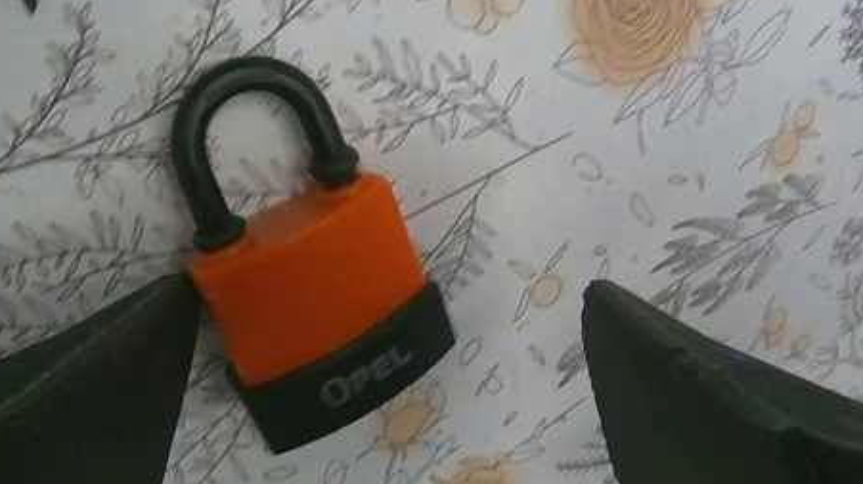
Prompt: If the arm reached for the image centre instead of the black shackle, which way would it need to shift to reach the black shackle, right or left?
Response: left

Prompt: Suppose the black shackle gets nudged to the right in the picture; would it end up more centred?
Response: yes

